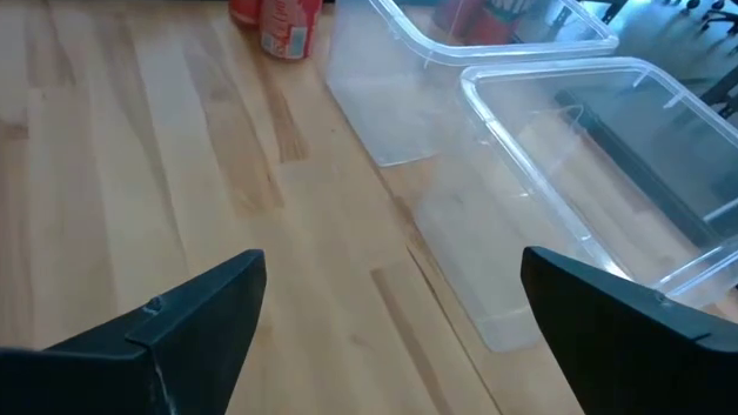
Q: How much distance separates the camera from point (126, 293)?
A: 25.6 cm
Q: How much distance separates the camera from point (237, 233)?
A: 30.5 cm
Q: How much distance separates the camera from point (598, 301)?
A: 7.8 cm
